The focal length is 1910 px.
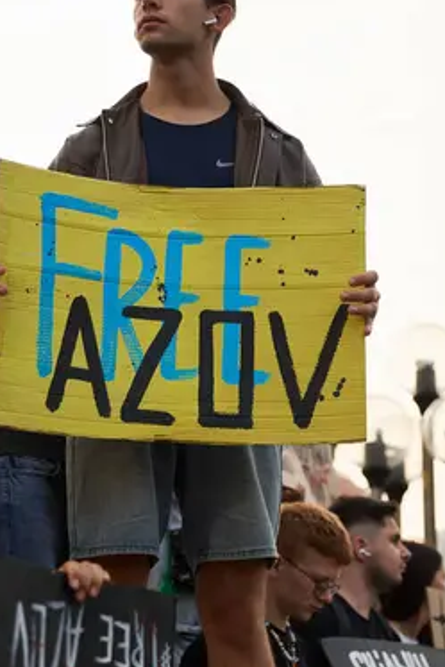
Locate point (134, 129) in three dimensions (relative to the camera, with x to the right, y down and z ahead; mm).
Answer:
(-212, -493, 4646)

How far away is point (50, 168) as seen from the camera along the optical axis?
469 cm

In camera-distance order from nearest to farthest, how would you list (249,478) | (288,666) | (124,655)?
1. (124,655)
2. (249,478)
3. (288,666)

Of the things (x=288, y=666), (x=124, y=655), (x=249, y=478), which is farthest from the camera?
(x=288, y=666)

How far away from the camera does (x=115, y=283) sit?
4.52 meters

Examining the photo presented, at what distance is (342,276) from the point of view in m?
4.65

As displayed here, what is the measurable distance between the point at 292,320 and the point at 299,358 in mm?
95

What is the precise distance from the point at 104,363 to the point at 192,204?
0.45m

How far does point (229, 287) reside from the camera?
4.61 meters

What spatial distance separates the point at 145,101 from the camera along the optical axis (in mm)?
4693

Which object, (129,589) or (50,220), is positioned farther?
(50,220)

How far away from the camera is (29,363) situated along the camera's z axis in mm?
4332

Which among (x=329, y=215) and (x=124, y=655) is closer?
(x=124, y=655)

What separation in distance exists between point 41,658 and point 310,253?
181cm

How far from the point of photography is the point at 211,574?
14.2ft

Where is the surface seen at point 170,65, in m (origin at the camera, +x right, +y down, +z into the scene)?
(-0.13, -0.65, 4.64)

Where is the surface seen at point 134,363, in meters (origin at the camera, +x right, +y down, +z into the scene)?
(-0.21, 0.07, 4.47)

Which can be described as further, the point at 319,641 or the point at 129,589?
the point at 319,641

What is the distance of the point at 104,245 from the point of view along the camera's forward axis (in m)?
4.54

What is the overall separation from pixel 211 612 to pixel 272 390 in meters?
0.56

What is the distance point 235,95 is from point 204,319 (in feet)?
1.89

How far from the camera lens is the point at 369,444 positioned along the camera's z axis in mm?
11474

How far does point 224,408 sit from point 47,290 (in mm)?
494
